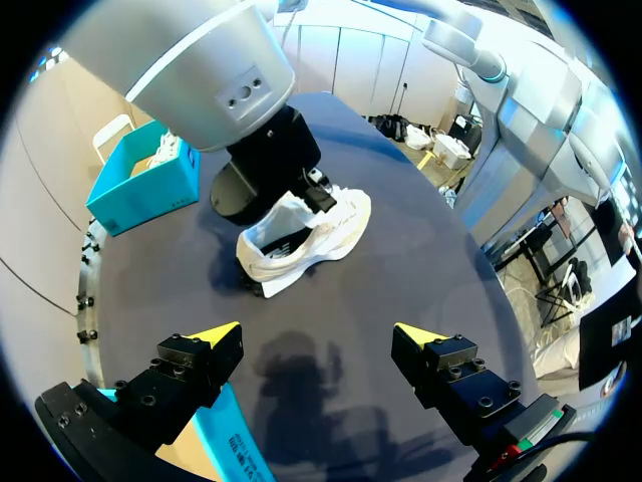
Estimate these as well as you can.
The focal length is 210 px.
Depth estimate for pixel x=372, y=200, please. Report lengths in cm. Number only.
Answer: 49.5
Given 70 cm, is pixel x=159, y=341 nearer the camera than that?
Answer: Yes
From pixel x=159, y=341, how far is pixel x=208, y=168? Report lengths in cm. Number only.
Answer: 47.1
